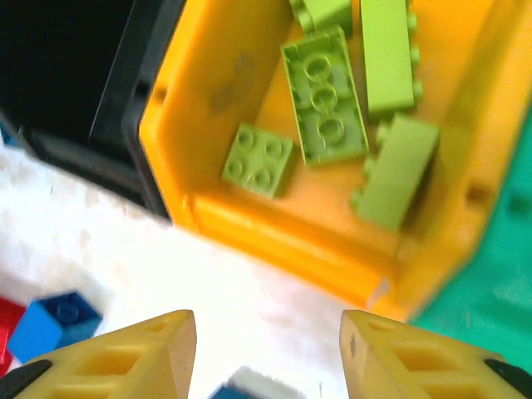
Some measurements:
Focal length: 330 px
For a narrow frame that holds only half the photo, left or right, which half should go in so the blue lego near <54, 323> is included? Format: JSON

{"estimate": "left"}

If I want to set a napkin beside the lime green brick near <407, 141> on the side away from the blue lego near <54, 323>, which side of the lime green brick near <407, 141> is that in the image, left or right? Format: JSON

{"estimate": "right"}

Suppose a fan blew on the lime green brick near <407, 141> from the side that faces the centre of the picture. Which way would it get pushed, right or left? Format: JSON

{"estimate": "right"}

